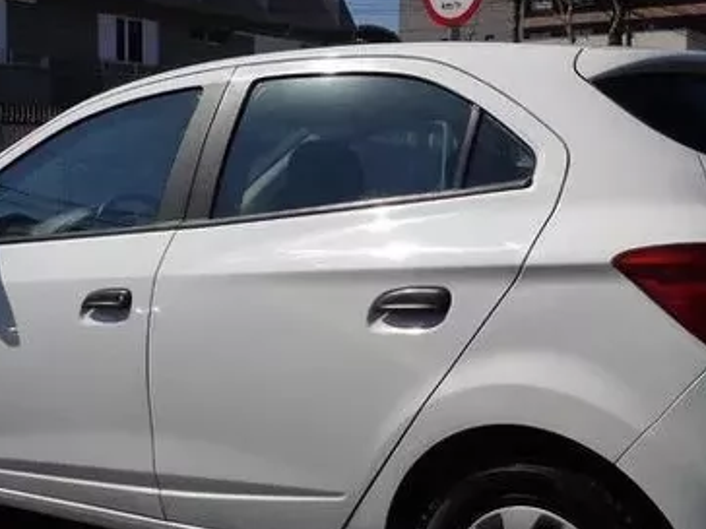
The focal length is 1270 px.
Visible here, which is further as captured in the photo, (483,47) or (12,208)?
(12,208)

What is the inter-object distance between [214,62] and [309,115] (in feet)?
1.95

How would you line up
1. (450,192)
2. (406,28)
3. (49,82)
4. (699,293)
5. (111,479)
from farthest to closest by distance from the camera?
(406,28), (49,82), (111,479), (450,192), (699,293)

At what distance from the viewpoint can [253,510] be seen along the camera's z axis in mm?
3475

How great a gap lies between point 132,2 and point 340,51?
36457 mm

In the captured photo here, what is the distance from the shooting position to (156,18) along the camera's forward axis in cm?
3996

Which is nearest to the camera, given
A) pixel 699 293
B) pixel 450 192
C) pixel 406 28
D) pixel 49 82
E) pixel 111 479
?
pixel 699 293

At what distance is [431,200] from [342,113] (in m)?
0.48

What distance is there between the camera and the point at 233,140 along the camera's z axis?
3750mm

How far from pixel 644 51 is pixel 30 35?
34.7 m

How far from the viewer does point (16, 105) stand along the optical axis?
3437 cm

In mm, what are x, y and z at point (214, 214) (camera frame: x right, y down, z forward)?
(-397, -144, 3680)

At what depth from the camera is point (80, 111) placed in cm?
424

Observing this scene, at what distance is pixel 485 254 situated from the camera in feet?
9.95

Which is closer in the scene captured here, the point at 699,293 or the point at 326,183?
the point at 699,293

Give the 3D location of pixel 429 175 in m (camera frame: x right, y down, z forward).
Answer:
(0.20, -0.23, 3.31)

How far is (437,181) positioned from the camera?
3286 mm

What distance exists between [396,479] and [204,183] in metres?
1.11

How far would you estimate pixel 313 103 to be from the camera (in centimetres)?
365

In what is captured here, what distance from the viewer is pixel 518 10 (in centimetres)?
1594

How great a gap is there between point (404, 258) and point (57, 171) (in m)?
1.60

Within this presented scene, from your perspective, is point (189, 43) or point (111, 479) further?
point (189, 43)

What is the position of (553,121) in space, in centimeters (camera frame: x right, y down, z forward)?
(50, -36, 315)
